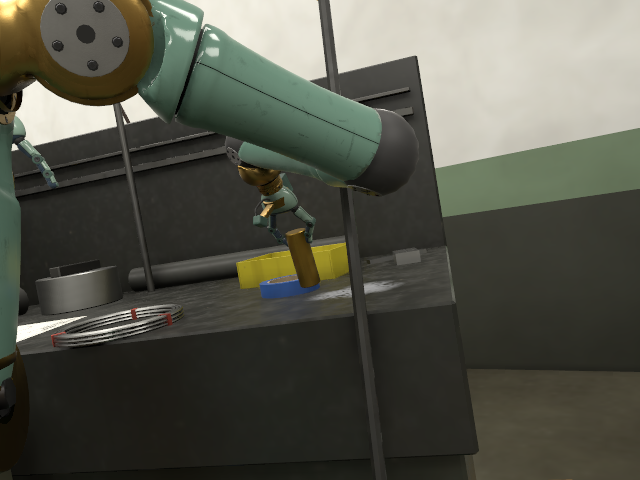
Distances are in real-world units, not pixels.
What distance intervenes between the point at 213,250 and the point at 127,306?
364 millimetres

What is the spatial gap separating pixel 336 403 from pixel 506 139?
241.4cm

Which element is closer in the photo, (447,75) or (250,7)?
(447,75)

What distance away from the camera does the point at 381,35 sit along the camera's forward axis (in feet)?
9.935

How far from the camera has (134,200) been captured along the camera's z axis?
4.610ft

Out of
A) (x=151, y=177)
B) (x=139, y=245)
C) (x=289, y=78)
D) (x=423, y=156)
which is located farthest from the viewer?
(x=151, y=177)

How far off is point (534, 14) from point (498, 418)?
201.6 centimetres

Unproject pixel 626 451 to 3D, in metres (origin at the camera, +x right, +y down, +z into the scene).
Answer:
(1.137, 0.785, 1.874)

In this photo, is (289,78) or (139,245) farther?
(139,245)

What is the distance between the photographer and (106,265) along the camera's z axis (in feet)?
5.147

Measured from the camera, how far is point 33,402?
31.16 inches

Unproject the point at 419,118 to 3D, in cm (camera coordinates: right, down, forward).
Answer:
(25.9, -31.7, 131.6)

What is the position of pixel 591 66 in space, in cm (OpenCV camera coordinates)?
(134.1, -85.7, 249.5)

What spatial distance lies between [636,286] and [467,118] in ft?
4.014

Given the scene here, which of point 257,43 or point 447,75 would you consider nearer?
point 447,75

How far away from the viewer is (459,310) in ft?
9.843

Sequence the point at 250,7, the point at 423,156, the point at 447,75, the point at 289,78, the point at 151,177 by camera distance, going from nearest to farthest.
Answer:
the point at 289,78 → the point at 423,156 → the point at 151,177 → the point at 447,75 → the point at 250,7

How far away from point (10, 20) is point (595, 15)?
9.171ft

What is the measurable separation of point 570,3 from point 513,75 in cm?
40.9

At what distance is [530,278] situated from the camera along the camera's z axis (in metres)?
2.771

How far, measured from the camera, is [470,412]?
0.640 meters

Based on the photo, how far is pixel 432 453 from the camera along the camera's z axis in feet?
2.143

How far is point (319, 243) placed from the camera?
133.0cm
